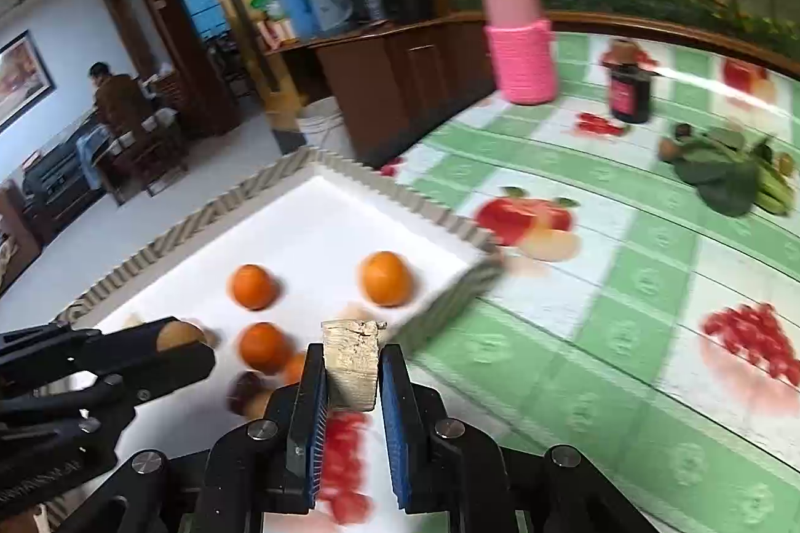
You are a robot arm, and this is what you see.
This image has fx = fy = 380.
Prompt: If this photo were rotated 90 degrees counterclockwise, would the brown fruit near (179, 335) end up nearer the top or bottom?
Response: bottom

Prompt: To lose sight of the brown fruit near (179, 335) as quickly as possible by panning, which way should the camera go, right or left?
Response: right

